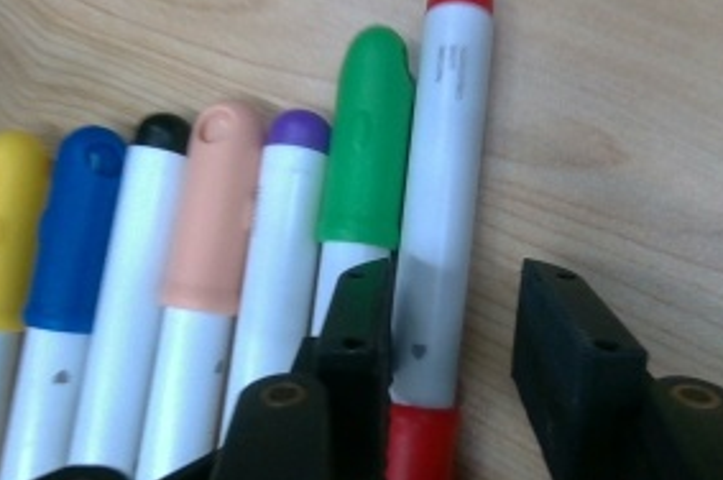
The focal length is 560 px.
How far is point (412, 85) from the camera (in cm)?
11.7
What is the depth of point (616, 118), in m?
0.120
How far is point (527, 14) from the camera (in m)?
0.125
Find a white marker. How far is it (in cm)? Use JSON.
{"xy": [203, 277], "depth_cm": 11.7}
